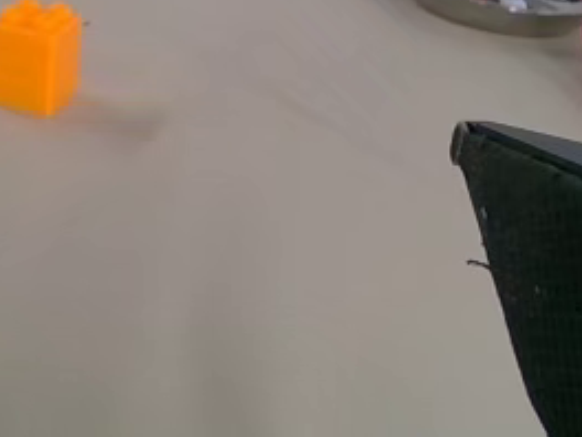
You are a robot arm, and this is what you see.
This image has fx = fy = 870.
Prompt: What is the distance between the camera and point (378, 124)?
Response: Looks like 41.1 cm.

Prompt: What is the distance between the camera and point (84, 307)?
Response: Looks like 25.9 cm.

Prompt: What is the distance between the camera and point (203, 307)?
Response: Looks like 27.0 cm.

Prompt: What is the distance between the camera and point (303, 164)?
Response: Looks like 36.2 cm.

